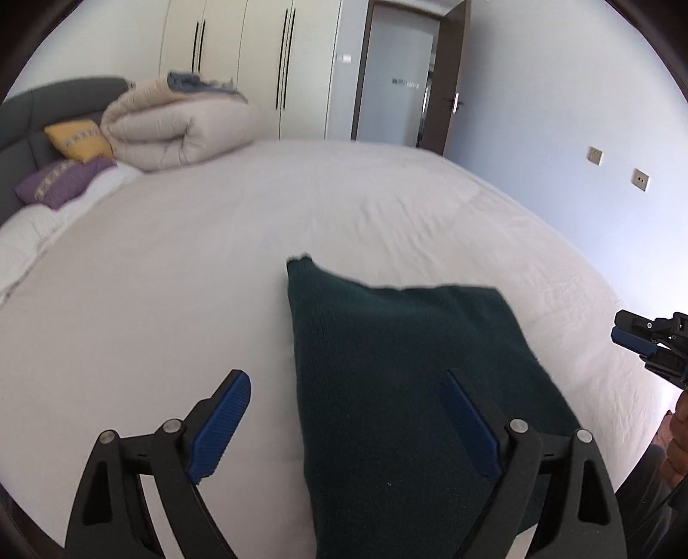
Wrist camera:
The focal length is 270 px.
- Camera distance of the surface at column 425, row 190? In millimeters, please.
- Approximately 651 millimeters
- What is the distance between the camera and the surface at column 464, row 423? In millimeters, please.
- Approximately 84 millimeters
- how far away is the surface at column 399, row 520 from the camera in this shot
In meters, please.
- Approximately 0.12 meters
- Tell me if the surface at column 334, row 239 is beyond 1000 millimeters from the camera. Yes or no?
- No
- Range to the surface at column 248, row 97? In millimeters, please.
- Approximately 1578 millimeters
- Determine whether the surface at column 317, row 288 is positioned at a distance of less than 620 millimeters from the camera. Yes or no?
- Yes
